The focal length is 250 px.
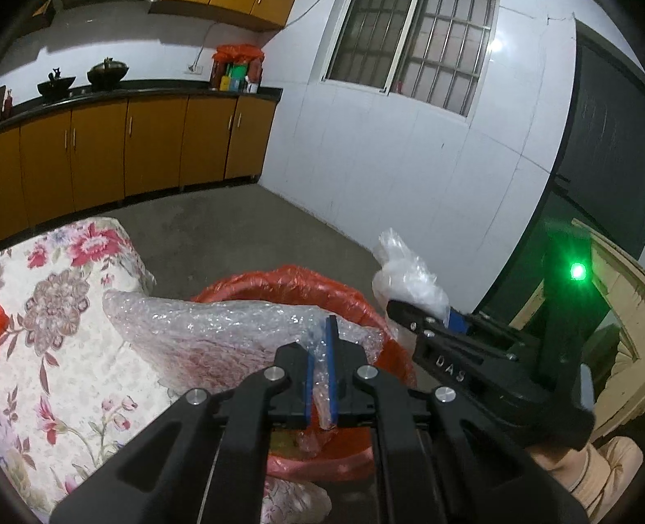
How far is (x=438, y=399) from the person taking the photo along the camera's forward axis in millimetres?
63

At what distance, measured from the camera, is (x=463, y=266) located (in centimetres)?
124.1

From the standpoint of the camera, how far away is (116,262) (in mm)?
289

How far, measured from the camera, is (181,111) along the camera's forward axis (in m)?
1.230

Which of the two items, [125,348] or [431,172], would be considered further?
[431,172]

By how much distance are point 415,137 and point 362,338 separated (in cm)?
138.7

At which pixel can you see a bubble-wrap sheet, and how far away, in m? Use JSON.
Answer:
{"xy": [223, 327], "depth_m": 0.124}

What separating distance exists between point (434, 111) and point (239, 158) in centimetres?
146.1

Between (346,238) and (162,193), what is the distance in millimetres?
1392

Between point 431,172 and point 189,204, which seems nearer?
point 431,172

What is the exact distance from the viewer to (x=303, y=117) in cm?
164.0

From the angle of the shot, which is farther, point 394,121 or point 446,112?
point 394,121

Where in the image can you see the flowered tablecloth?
(55, 323)

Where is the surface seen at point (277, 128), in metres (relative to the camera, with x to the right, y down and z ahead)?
(-0.365, -1.082, 1.820)

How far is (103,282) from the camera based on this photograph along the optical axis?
0.813 feet

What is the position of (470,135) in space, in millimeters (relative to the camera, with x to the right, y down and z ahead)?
(758, -650, 1011)

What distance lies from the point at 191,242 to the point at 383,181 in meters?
1.142

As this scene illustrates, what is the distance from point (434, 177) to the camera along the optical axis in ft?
3.992

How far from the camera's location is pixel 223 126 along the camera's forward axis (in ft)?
5.032
